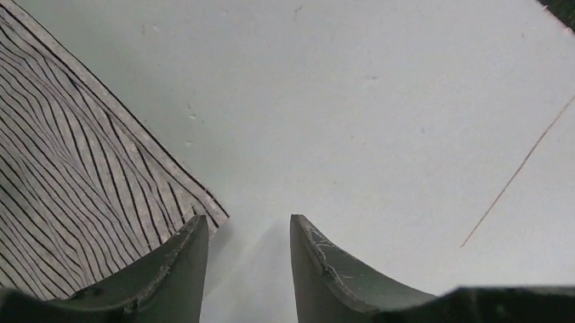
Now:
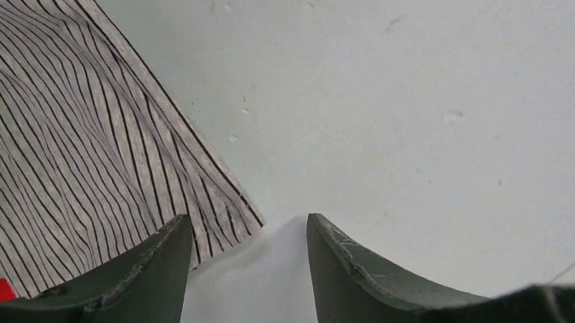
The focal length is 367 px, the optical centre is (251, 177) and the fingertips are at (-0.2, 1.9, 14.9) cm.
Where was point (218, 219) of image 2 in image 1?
[185, 219]
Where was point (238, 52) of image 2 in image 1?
[175, 65]
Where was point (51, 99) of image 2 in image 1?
[22, 135]
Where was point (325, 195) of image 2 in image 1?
[280, 177]
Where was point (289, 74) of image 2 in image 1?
[222, 75]
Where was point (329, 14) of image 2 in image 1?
[243, 16]
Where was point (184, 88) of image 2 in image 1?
[140, 103]
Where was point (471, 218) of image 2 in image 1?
[407, 168]
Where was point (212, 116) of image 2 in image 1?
[166, 126]
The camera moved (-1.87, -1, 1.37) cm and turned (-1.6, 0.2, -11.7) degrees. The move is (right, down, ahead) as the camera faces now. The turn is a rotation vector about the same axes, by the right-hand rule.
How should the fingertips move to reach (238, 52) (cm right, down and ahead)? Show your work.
Same point in image 1: (175, 65)
Lens distortion: small
With the camera's turn undone = (175, 65) rotated by (1.6, -0.2, 11.7) degrees = (199, 40)
Shift in x = 199 - 238 = -39 px
Pixels from centre = 199 - 251 = -52 px
Depth = (focal length × move right - pixels from centre × move ahead) / shift = (367 × (-1.87) - (-52) × 1.37) / (-39) = (-686.29 - (-71.24)) / (-39) = -615.05 / (-39) = 15.8 cm
Right of the camera = (x - centre x) × depth / focal length = (238 - 251) × 15.8 / 367 = -0.6 cm
Down from the camera = (y - centre y) × depth / focal length = (52 - 177) × 15.8 / 367 = -5.4 cm
From the fingertips = (right, down, depth) - fingertips = (-0.6, -5.4, 15.8) - (-0.2, 1.9, 14.9) = (-0.4, -7.3, 0.9) cm
Between the fingers? no
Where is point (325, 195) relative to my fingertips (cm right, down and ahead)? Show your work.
Same point in image 1: (280, 177)
Lens distortion: small
With the camera's turn undone = (280, 177) rotated by (1.6, -0.2, 11.7) degrees = (279, 173)
Shift in x = 279 - 325 = -46 px
Pixels from centre = 279 - 251 = 28 px
Depth = (focal length × move right - pixels from centre × move ahead) / shift = (367 × (-1.87) - 28 × 1.37) / (-46) = (-686.29 - 38.36) / (-46) = -724.65 / (-46) = 15.8 cm
Right of the camera = (x - centre x) × depth / focal length = (325 - 251) × 15.8 / 367 = 3.2 cm
Down from the camera = (y - centre y) × depth / focal length = (195 - 177) × 15.8 / 367 = 0.8 cm
From the fingertips = (right, down, depth) - fingertips = (3.2, 0.8, 15.8) - (-0.2, 1.9, 14.9) = (3.4, -1.1, 0.9) cm
Between the fingers? maybe
